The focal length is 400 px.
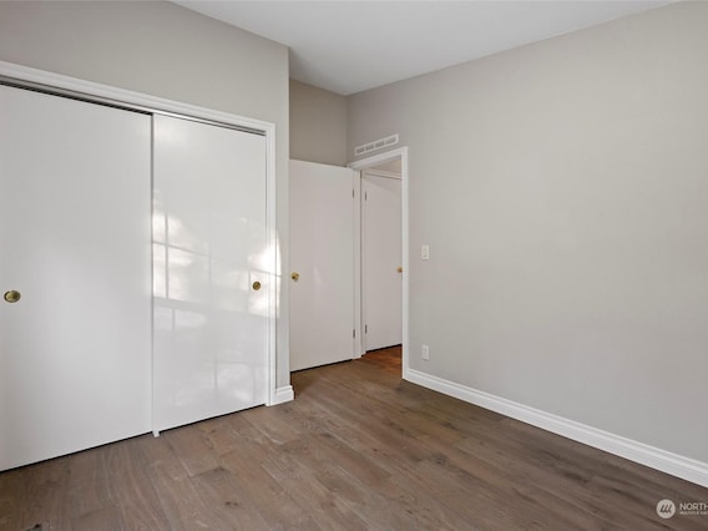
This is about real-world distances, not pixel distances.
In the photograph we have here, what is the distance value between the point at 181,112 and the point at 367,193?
214cm

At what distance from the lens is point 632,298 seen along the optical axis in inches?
91.9

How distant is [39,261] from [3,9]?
4.18ft

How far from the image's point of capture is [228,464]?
7.23 feet

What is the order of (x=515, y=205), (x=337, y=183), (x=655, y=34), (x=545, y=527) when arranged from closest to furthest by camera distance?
(x=545, y=527), (x=655, y=34), (x=515, y=205), (x=337, y=183)

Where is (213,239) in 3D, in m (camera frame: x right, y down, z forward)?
(-0.96, -0.17, 2.70)

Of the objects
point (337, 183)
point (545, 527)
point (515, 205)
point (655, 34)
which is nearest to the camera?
point (545, 527)

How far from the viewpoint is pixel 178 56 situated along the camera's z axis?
2542 millimetres

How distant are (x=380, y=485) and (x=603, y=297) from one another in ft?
5.65

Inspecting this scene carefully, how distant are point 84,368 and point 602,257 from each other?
3.14 meters

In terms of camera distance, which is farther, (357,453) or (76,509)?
(357,453)

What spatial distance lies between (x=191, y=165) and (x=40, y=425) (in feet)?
5.66

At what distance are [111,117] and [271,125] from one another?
41.1 inches

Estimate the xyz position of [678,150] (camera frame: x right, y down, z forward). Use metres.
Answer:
(1.75, -0.62, 2.16)

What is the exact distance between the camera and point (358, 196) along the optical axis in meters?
4.20

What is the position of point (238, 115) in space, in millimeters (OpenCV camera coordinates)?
(-815, -1061, 2801)

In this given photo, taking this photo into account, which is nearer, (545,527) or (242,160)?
(545,527)

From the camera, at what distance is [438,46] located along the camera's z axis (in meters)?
2.92

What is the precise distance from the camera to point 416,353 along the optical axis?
3.56m

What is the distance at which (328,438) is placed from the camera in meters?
2.51

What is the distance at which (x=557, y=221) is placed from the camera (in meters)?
2.64

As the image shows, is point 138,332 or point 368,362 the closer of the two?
point 138,332

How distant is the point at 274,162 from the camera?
299 cm
